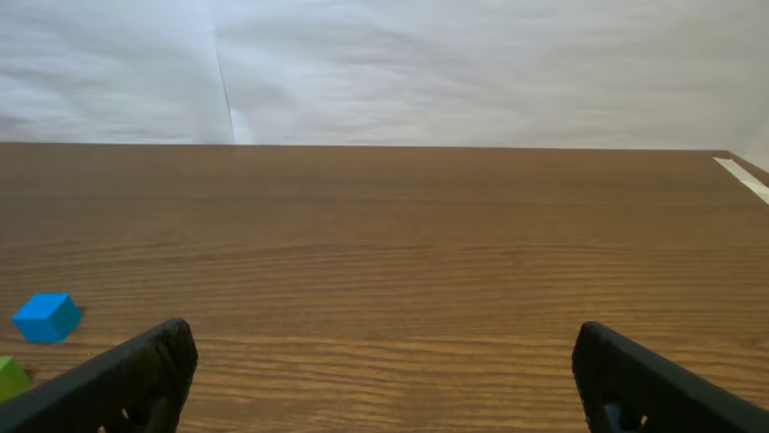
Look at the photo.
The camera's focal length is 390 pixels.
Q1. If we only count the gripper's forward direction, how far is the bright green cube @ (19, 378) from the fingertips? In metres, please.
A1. about 0.105 meters

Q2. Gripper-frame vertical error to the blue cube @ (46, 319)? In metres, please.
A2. down by 0.130 meters

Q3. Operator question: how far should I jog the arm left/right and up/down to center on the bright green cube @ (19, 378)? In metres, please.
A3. left by 0.248 meters; down by 0.146 meters

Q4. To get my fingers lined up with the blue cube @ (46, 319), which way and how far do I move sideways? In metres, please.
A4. left by 0.255 meters

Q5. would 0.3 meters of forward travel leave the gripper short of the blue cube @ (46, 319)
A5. no

